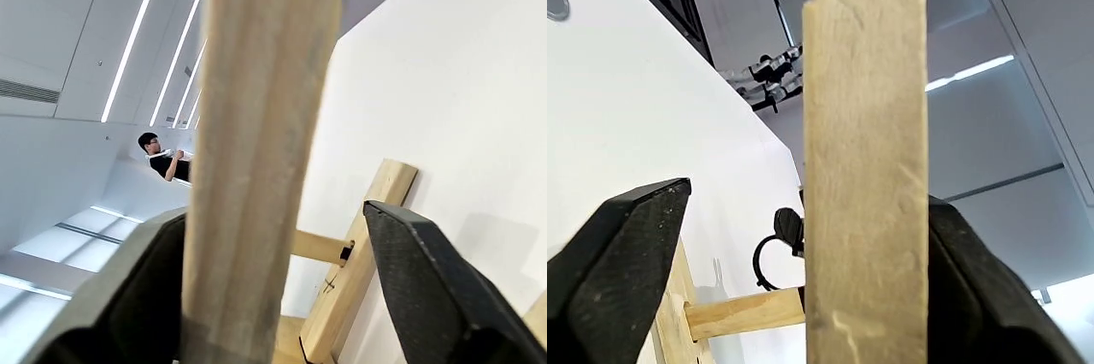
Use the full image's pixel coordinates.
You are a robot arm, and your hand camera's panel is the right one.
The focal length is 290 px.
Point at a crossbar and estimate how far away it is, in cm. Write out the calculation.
Location: (743, 309)
Edges: (742, 297), (747, 332)
Size in the image = √((747 − 742)² + (332 − 297)²) = 35 px
Actual size ≈ 2.9 cm
Depth = focal length × actual size / size in the image = 290 × 2.9 / 35 = 24.0 cm
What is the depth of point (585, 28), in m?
0.259
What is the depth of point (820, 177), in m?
0.061
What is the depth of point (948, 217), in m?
0.067
